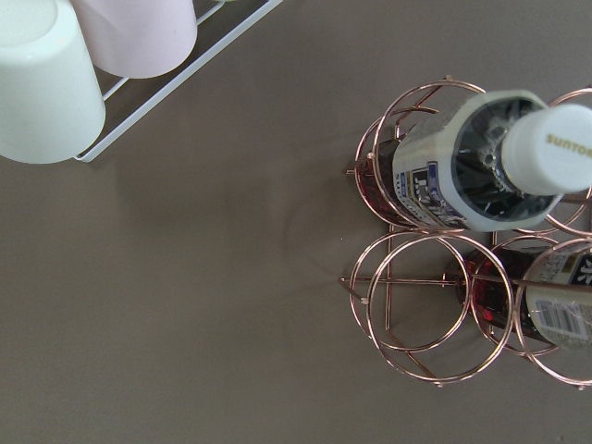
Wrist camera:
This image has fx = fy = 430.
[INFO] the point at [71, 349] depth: 353 mm
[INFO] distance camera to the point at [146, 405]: 357 mm
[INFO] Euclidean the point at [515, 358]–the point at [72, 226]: 389 mm
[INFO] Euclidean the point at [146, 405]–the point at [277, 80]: 291 mm
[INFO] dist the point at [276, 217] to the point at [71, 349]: 200 mm
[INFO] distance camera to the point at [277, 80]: 357 mm
